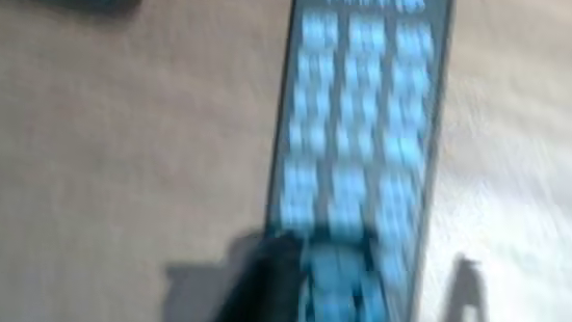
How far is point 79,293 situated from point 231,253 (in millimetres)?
54

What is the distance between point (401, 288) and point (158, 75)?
109mm

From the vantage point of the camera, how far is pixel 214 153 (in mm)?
232

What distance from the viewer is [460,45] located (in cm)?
22.6

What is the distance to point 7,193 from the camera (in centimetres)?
23.9

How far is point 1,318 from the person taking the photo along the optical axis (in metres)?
0.234

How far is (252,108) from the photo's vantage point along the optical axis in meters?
0.232

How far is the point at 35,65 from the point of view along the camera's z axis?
0.244m

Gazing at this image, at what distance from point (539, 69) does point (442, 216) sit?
5.9 centimetres

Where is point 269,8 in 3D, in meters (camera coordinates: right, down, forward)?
(-0.004, -0.050, 0.236)

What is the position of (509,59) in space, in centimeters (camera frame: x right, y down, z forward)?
(7.5, -3.4, 22.4)

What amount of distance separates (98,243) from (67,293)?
20 millimetres

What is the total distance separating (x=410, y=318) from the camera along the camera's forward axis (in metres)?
0.199

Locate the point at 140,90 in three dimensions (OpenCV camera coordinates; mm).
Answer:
(-48, -23, 238)

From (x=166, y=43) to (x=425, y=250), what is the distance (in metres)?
0.112

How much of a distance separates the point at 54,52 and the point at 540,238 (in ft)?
0.578

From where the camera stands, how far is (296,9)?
0.218 metres

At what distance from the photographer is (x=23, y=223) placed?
0.237 m
